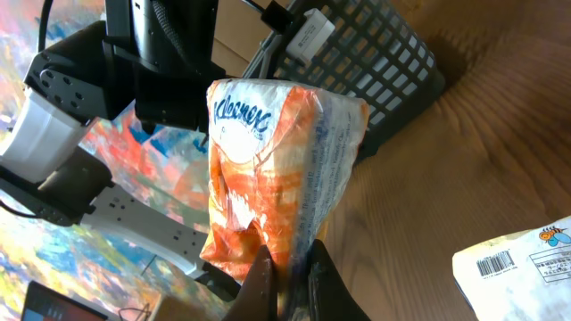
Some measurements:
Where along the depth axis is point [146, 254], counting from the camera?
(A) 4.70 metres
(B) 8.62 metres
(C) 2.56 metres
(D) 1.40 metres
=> D
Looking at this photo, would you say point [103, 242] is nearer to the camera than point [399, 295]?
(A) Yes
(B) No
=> B
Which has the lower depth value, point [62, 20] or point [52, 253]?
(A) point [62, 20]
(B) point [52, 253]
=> A
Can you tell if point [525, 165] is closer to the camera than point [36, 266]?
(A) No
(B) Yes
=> B
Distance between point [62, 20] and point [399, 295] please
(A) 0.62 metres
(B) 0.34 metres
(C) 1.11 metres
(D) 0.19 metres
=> C
